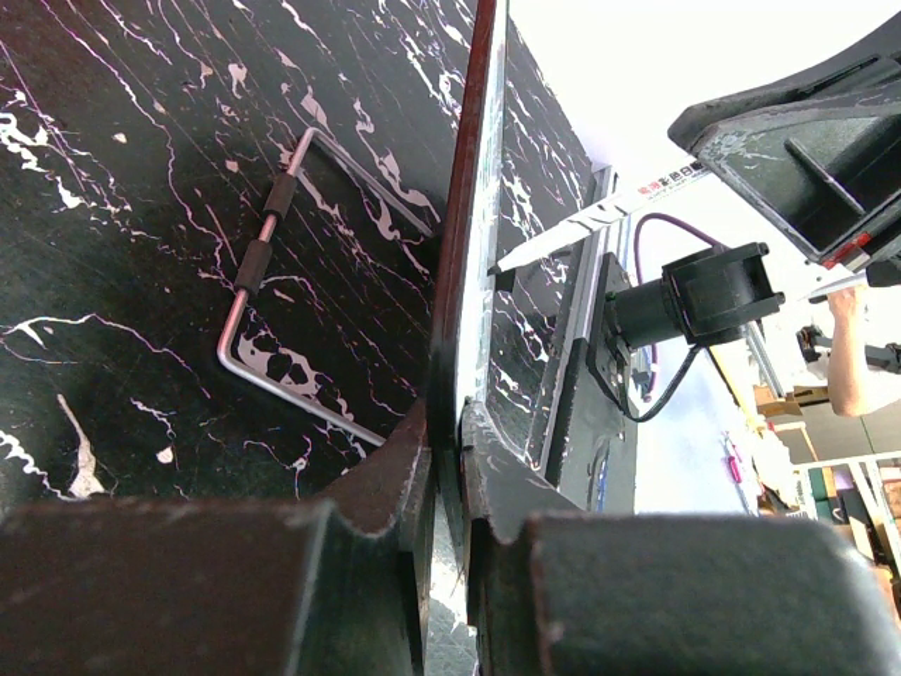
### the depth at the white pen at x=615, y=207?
about 8.5 inches

